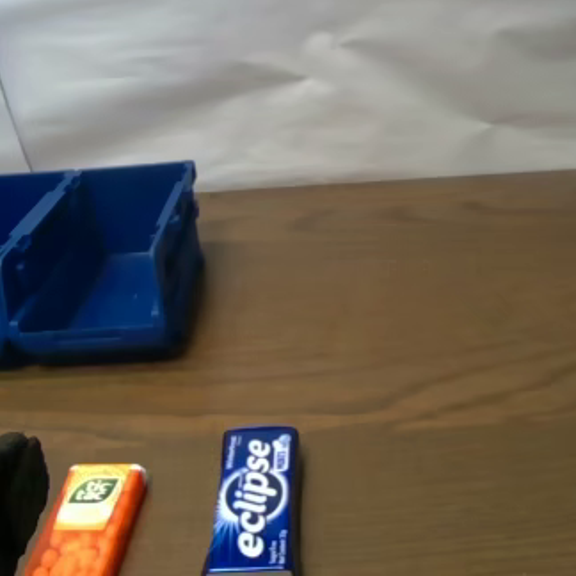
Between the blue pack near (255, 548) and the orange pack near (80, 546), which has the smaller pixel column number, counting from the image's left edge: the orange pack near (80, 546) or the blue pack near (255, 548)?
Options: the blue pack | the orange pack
the orange pack
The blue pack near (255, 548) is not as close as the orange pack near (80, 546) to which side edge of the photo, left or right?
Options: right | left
left
